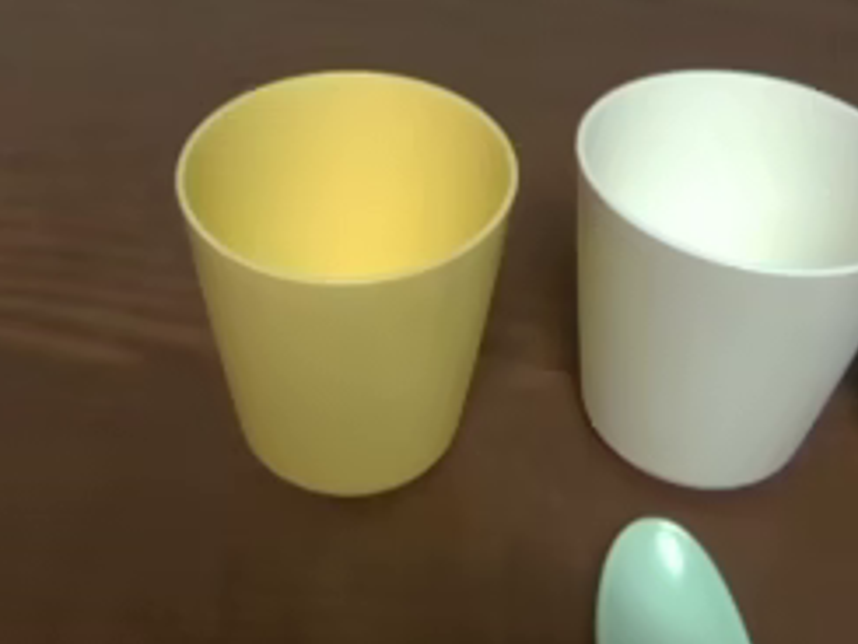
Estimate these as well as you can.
Q1. Measured side to side, is the yellow cup larger than 3 centimetres? Write 1 for yes and 0 for no.
A1. 1

